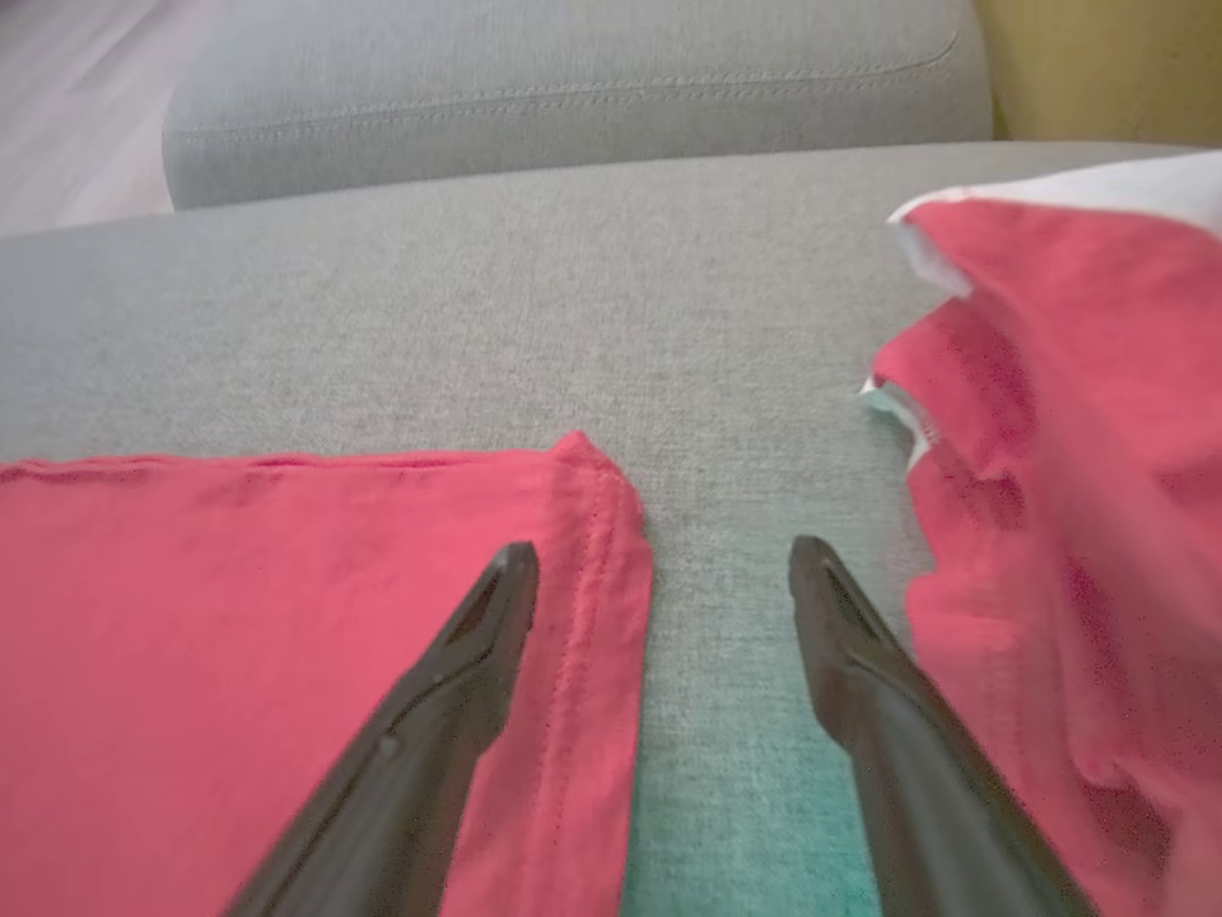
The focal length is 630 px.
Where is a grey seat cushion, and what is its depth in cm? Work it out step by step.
Position in the image: (344, 93)
Edges: (169, 107), (979, 37)
Apparent size = √((979 − 169)² + (107 − 37)²) = 813 px
Physical size ≈ 49.8 cm
Depth = focal length × physical size / apparent size = 630 × 49.8 / 813 = 38.6 cm
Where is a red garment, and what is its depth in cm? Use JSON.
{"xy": [135, 625], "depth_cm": 14.4}
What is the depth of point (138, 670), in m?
0.14
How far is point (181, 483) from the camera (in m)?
0.16
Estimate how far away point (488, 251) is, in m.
0.21
